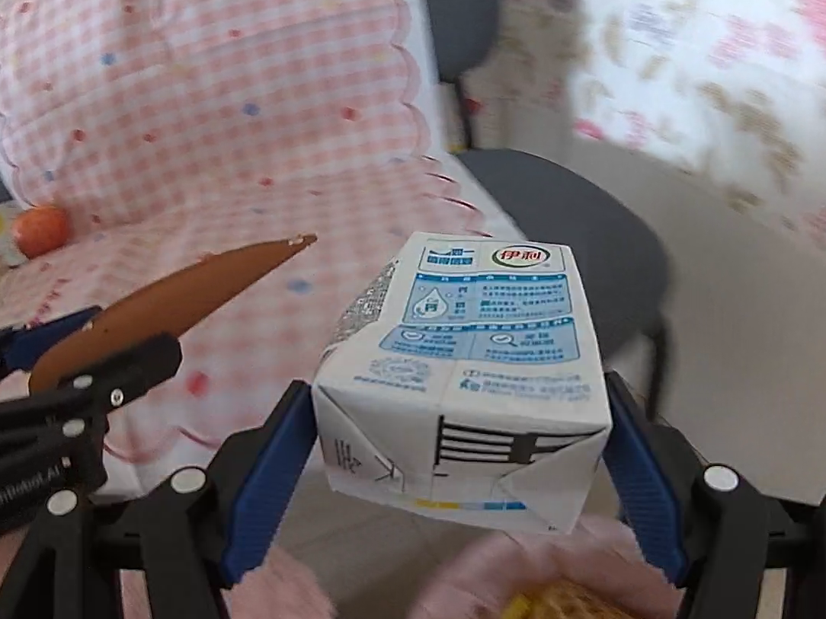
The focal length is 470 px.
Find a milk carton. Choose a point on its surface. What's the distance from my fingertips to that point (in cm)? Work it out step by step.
Where the fingertips would meet: at (454, 399), depth ~ 12.9 cm
Milk carton: at (465, 381), depth ~ 10.5 cm
Ahead = object depth - fingertip depth = 10.5 - 12.9 = -2.4 cm
Right of the fingertips ~ 0.2 cm
Down from the fingertips ~ -1.1 cm
Distance = sqrt(ahead**2 + right**2 + down**2) = sqrt((-2.4)**2 + 0.2**2 + (-1.1)**2) = 2.6 cm
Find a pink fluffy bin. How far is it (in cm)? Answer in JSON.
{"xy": [529, 581], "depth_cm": 37.4}
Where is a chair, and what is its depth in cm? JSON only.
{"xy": [560, 206], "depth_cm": 39.2}
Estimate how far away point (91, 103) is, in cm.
39.2
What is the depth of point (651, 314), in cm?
30.0
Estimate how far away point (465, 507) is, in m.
0.108
